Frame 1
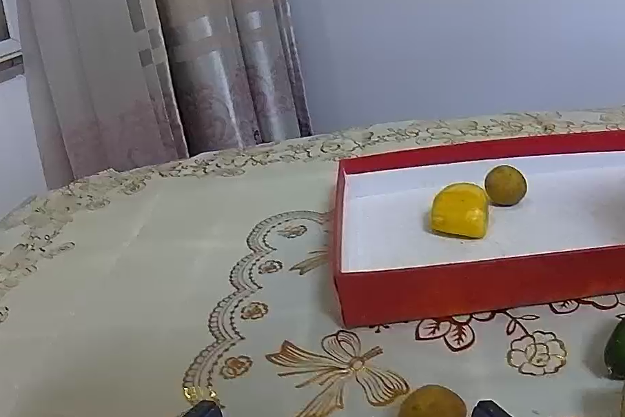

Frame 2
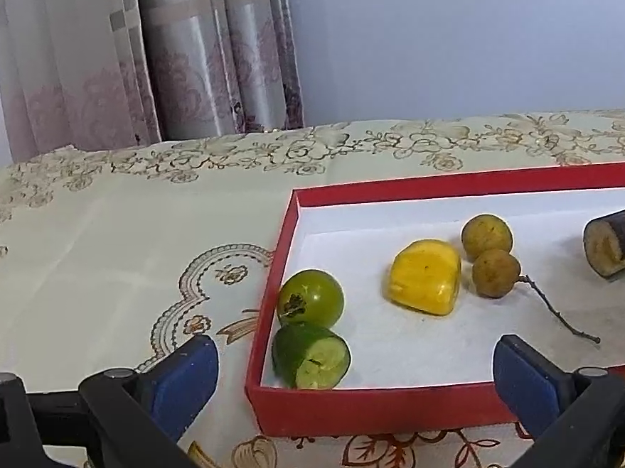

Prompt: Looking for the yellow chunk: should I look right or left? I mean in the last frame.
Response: right

